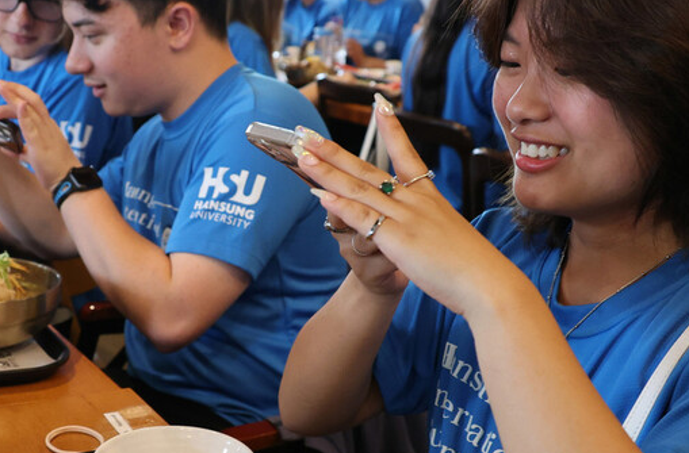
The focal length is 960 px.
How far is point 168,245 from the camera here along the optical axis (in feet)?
5.90

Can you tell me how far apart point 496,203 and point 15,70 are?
1.73m

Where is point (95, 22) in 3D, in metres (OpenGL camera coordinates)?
(-0.48, 0.39, -1.92)

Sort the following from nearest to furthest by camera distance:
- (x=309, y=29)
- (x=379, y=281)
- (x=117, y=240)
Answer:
(x=379, y=281)
(x=117, y=240)
(x=309, y=29)

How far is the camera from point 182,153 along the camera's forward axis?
1.98 metres

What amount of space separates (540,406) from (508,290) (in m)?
0.11

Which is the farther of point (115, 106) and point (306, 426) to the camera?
point (115, 106)

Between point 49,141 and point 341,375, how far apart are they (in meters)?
0.90

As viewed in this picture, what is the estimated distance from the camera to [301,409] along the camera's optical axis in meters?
1.38

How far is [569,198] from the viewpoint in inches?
42.6

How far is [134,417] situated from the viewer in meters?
1.37

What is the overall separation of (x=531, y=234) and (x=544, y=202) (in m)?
0.25

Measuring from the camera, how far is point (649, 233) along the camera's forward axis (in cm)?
117

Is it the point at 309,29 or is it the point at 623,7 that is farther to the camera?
the point at 309,29

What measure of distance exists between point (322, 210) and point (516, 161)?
0.83 meters

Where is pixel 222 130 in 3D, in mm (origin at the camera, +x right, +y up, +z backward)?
(-234, 183, -1878)

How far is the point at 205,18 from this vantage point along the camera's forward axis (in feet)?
6.60

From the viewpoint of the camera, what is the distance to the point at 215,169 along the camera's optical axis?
1799mm

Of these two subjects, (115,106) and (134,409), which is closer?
(134,409)

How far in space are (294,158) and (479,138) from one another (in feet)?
8.95

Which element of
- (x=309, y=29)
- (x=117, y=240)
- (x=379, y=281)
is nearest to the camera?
(x=379, y=281)

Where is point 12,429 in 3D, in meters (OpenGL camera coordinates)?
(-0.46, -0.28, -1.32)

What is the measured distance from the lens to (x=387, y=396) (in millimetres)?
1404
